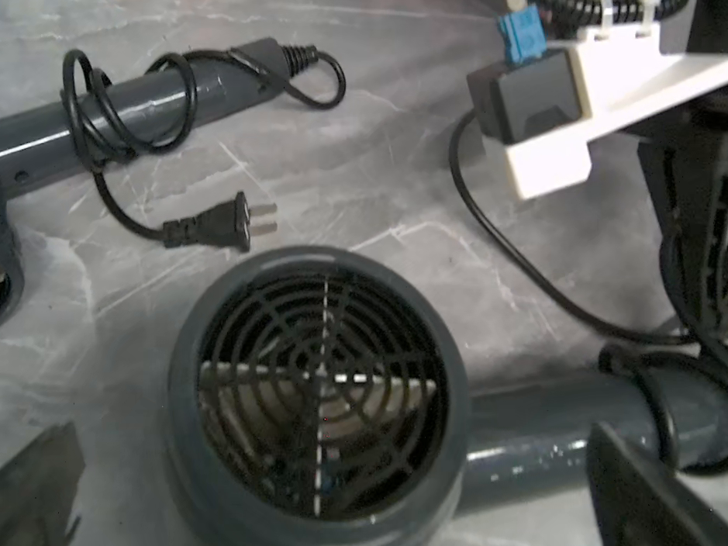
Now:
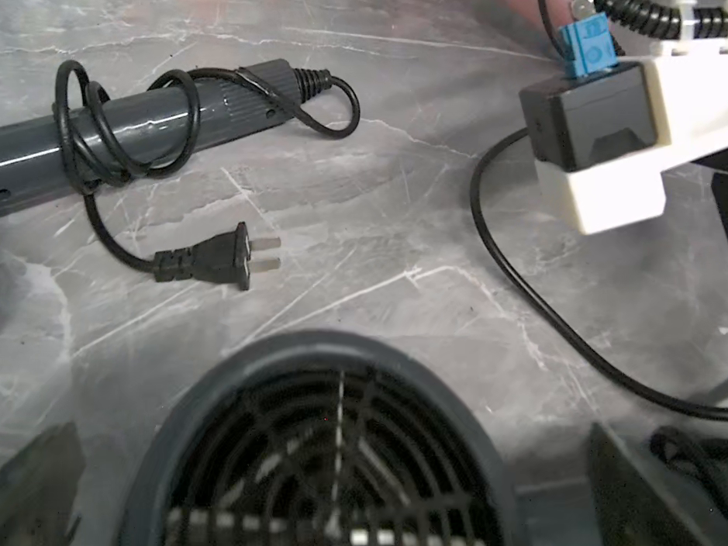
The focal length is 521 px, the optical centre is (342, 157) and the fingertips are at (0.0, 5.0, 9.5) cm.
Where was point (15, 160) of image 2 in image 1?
[30, 144]
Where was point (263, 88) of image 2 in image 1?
[254, 66]
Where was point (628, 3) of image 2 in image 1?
out of view
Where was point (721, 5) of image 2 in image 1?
out of view
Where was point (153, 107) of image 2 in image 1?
[152, 89]
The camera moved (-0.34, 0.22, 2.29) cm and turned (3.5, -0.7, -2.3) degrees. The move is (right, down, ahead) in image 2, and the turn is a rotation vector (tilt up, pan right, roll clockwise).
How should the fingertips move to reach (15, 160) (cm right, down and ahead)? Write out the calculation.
In image 1: (30, 144)
Lens distortion: small
Corrected for the turn = (30, 144) rotated by (-3.5, 0.7, 2.3) degrees = (39, 164)
Disparity in x = 39 - 15 = 24 px
Pixels from centre = 39 - 342 = -303 px
Depth = (focal length × move right - pixels from centre × move ahead) / disparity = (521 × (-0.34) - (-303) × 2.29) / 24 = (-177.14 - (-693.87)) / 24 = 516.73 / 24 = 21.5 cm
Right of the camera = (x - centre x) × depth / focal length = (15 - 342) × 21.5 / 521 = -13.5 cm
Down from the camera = (y - centre y) × depth / focal length = (160 - 157) × 21.5 / 521 = 0.1 cm
Offset = (right, down, depth) - fingertips = (-13.5, 0.1, 21.5) - (0.0, 5.0, 9.5) = (-13.5, -4.9, 12.0) cm
Would the fingertips close on that exact spot? no
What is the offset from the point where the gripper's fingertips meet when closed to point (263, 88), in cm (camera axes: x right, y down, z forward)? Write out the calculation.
In image 1: (254, 66)
Lens distortion: small
Corrected for the turn = (254, 66) rotated by (-3.5, 0.7, 2.3) degrees = (264, 95)
Disparity in y = 95 - 88 = 7 px, too small to triangulate
Depth ≈ 27.5 cm
Right of the camera ≈ -4.2 cm
Down from the camera ≈ -3.4 cm
Offset = (right, down, depth) - fingertips = (-4.2, -3.4, 27.5) - (0.0, 5.0, 9.5) = (-4.2, -8.4, 18.0) cm
Would the fingertips close on that exact spot? no
